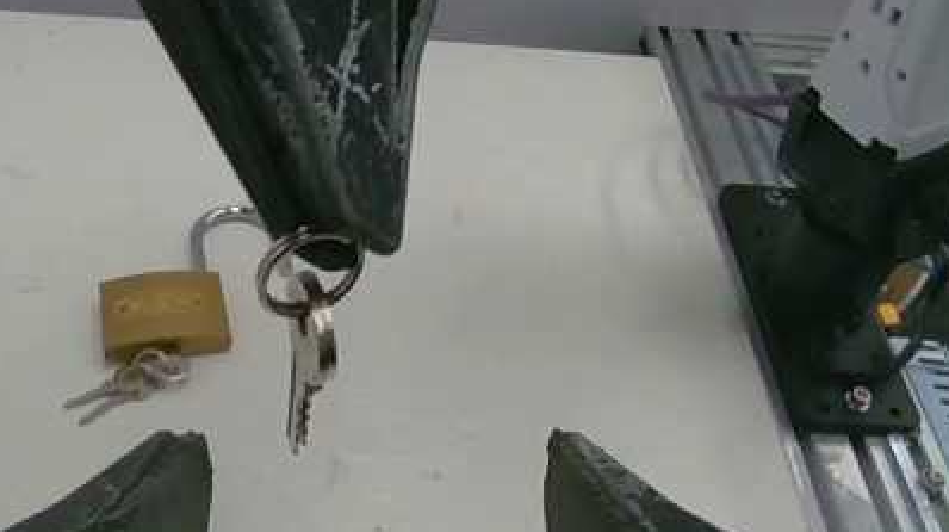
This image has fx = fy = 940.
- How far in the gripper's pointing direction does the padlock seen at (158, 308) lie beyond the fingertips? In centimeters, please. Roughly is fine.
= 25
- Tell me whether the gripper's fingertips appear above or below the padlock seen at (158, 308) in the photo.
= below
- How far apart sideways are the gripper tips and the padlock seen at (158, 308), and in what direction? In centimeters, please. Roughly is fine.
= left 12
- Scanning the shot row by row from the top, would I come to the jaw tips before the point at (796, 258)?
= no
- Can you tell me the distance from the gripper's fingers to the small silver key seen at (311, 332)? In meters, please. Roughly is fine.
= 0.03
